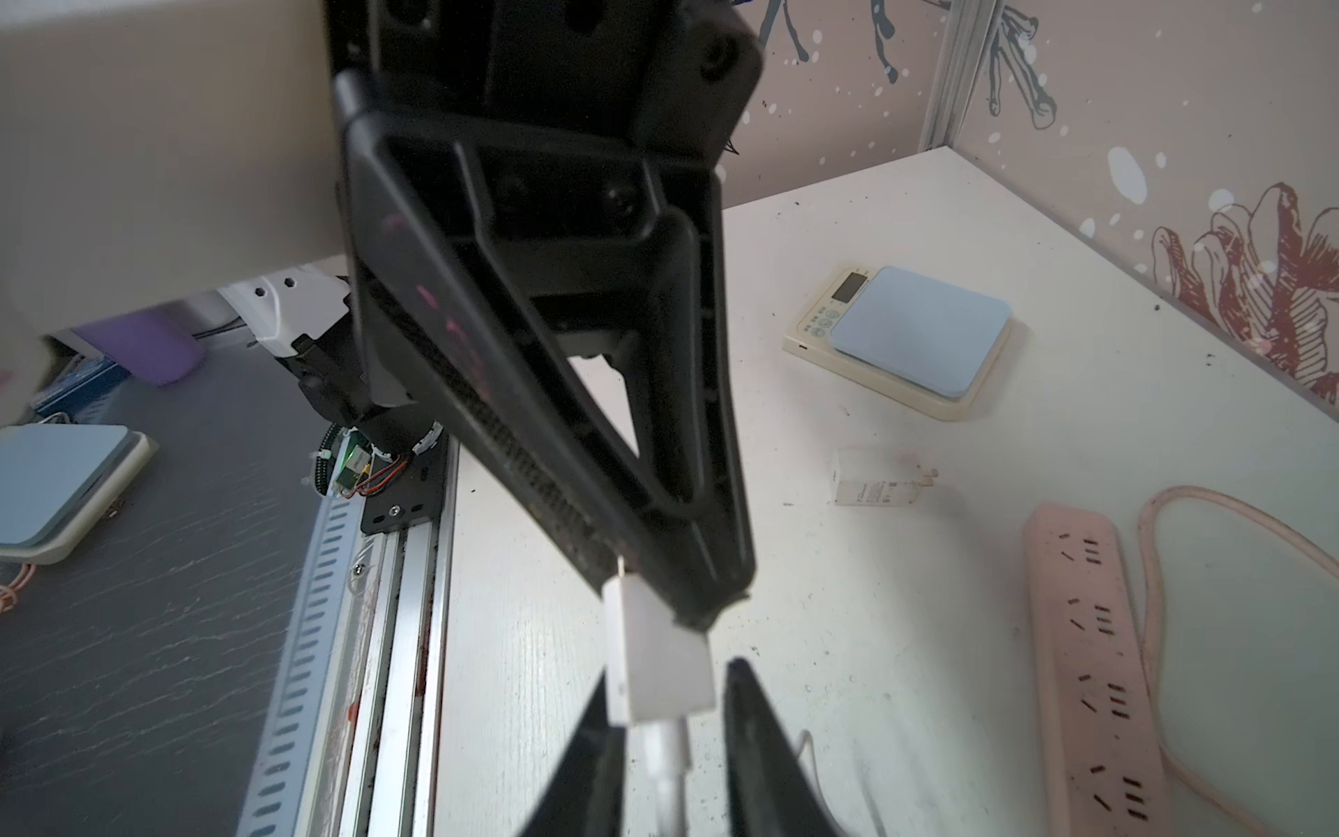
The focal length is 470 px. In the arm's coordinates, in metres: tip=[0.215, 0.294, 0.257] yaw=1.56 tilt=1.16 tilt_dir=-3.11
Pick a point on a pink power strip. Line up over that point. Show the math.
Pink power strip: pixel (1099, 734)
Going straight down, the gripper lands at: (674, 681)
Offset right in the picture ≈ 0.208 m
Offset up in the picture ≈ 0.019 m (measured in the arm's xy plane; from this camera angle, the point appears below the landing spot)
Picture right, in the arm's axes = (cos(yaw), sin(yaw)) = (cos(1.56), sin(1.56)) = (0.011, 1.000)
Picture up, in the arm's axes = (-sin(yaw), cos(yaw)) = (-1.000, 0.011)
Move = offset right × picture right + offset up × picture up = 0.208 × (0.011, 1.000) + 0.019 × (-1.000, 0.011) = (-0.017, 0.208) m
Goal = tip + move = (0.215, 0.294) + (-0.017, 0.208) = (0.198, 0.502) m
Distance to move = √((-0.017)² + 0.208²) = 0.209 m
Already lined up (within 0.02 m)? 0.209 ≥ 0.02, so no
